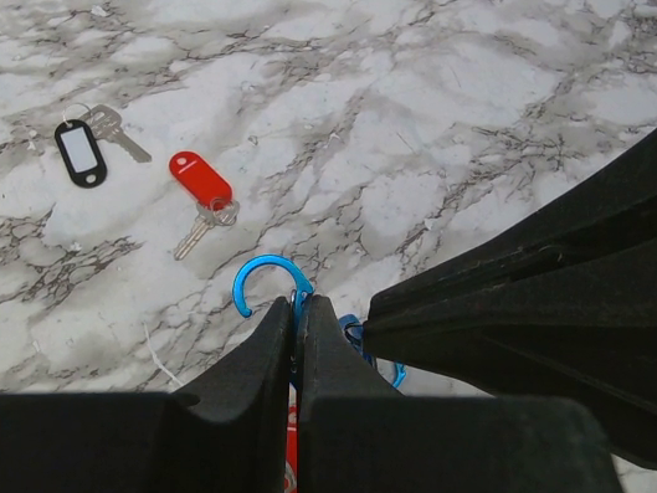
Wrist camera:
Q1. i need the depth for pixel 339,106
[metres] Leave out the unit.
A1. 0.359

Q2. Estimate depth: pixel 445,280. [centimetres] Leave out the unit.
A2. 11.9

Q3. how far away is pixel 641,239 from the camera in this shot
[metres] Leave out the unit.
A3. 0.093

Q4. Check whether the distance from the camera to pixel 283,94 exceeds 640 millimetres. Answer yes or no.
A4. No

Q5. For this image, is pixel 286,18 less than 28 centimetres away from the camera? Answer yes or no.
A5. No

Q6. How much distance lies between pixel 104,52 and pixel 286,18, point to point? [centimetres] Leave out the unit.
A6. 13.8

